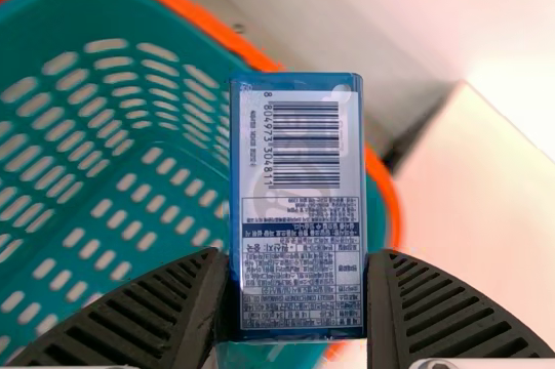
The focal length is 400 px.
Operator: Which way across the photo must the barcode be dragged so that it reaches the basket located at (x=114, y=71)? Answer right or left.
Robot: left
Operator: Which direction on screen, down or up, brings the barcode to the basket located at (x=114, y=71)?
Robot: up
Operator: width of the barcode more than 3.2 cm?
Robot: no
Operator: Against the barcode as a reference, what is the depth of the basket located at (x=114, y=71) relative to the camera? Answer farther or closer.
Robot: farther
